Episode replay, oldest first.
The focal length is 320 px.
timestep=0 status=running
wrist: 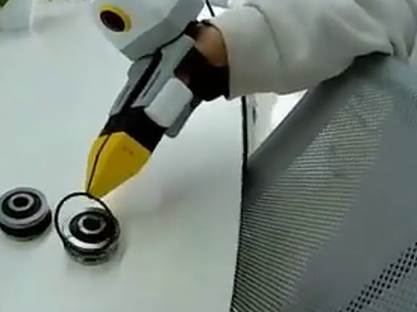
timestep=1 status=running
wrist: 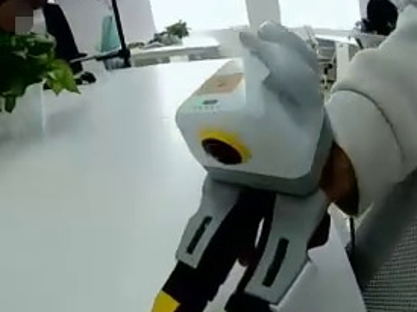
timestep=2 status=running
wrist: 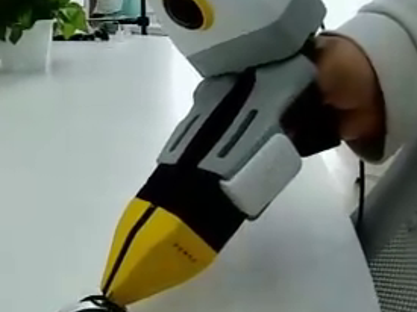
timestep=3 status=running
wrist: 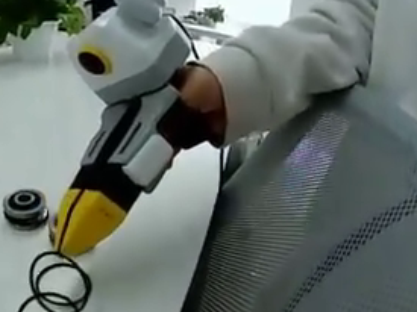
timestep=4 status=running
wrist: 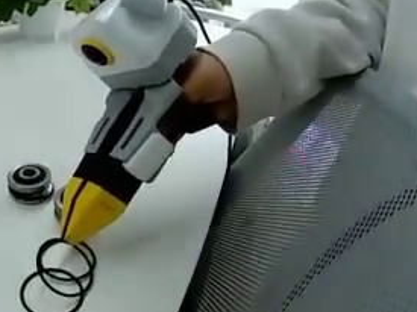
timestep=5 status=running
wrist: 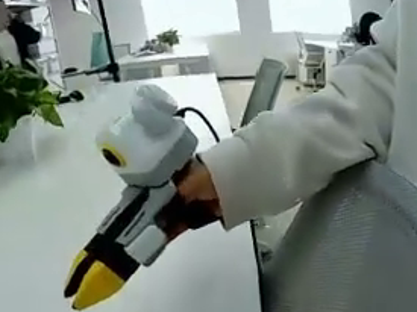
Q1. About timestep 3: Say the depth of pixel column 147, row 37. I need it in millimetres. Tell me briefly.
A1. It's 207 millimeters away.

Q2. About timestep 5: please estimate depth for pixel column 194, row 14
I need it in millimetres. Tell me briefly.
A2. Maybe 5115 millimeters.

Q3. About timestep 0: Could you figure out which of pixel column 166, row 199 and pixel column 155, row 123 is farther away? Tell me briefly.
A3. That would be pixel column 166, row 199.

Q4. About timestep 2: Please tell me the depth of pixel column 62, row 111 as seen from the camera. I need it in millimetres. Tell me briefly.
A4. Depth: 408 millimeters.

